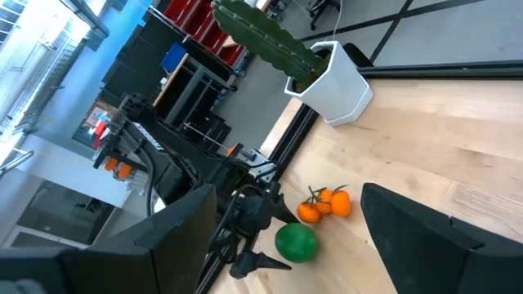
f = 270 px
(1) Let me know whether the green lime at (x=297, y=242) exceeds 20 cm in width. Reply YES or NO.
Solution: NO
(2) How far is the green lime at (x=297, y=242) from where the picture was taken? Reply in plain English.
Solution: From the viewpoint of this photo, the green lime at (x=297, y=242) is 17.8 in away.
